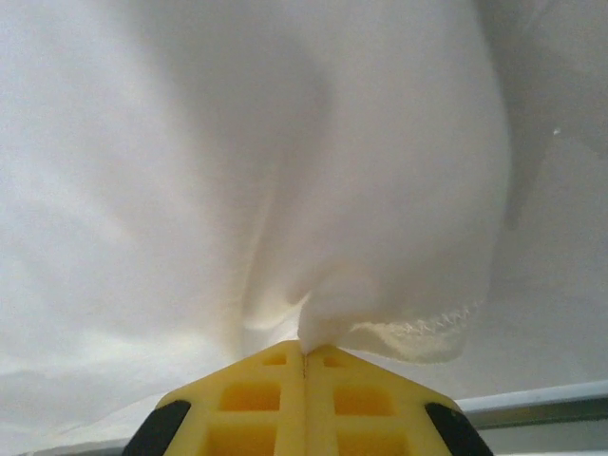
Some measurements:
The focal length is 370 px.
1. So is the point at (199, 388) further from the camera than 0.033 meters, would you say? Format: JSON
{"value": true}
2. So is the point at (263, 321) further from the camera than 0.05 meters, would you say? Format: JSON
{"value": true}
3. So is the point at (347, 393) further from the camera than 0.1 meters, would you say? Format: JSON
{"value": false}
